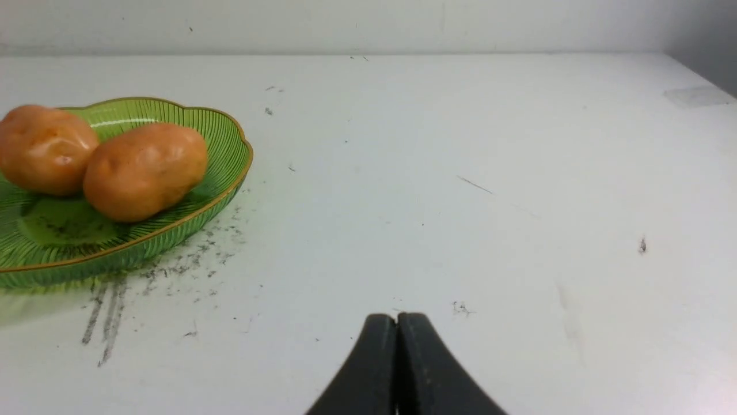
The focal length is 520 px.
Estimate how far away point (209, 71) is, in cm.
66.8
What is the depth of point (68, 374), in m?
0.28
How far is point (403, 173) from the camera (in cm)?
46.5
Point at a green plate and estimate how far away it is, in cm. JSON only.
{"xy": [65, 245], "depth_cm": 37.4}
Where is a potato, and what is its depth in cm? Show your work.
Location: (147, 168)
Edge pixels: (87, 199), (204, 141)
Size in the image = sqrt((204 - 87)^2 + (199 - 141)^2) = 131 px
True size ≈ 9.2 cm
Distance from the camera = focal length * true size / size in the image = 520 * 9.2 / 131 = 36.5 cm
